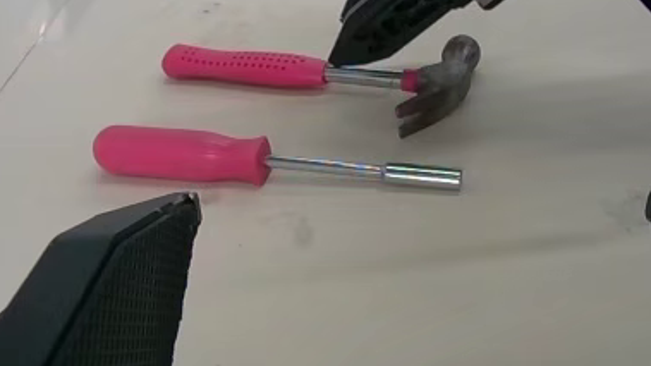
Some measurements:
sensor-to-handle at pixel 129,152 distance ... 317 millimeters
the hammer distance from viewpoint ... 327 millimeters
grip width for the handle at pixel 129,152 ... 22 millimeters
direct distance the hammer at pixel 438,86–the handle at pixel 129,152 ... 150 millimeters
